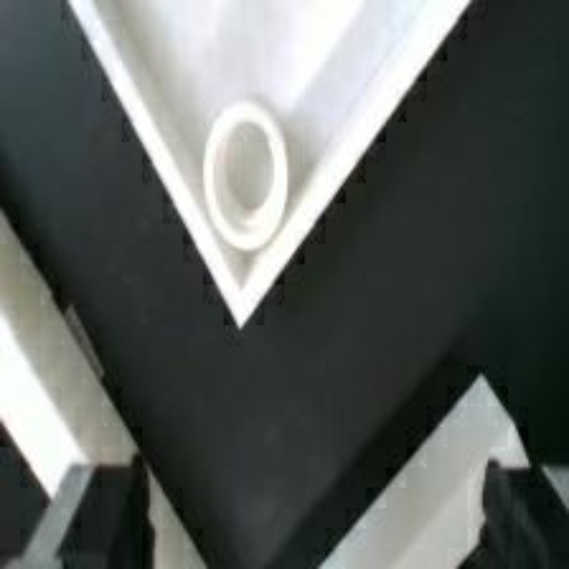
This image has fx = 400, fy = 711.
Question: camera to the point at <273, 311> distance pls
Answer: ~19 cm.

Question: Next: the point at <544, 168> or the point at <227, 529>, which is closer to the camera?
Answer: The point at <544, 168>.

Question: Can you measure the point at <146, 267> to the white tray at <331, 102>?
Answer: ~9 cm.

